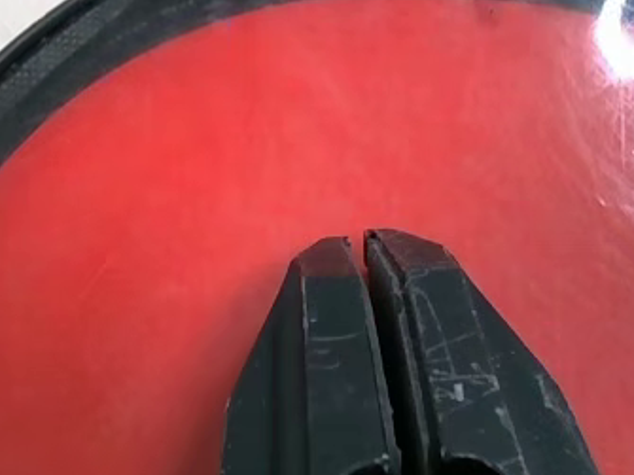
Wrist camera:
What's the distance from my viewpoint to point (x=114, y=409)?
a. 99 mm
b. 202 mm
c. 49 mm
a.
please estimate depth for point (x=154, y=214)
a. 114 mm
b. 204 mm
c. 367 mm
a.
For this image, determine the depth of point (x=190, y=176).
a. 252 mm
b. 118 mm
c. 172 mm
b.
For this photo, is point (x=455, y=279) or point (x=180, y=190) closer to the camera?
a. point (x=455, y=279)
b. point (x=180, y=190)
a.
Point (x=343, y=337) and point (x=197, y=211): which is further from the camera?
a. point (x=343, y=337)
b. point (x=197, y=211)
b.
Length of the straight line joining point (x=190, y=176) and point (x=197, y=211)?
7 mm
